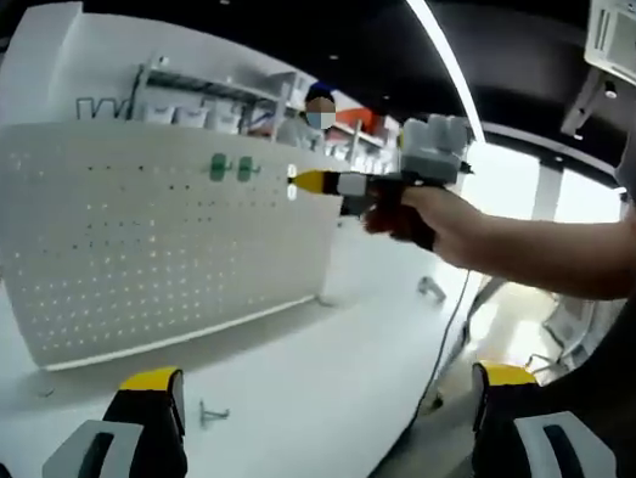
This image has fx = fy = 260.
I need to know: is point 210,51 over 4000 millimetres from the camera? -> No.
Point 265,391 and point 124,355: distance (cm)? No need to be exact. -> 26 centimetres.
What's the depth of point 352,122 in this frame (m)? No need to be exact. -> 4.40 metres.
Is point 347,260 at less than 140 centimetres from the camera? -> Yes.
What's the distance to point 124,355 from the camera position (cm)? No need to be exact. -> 32 centimetres.
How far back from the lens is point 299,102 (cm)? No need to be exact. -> 281 centimetres.
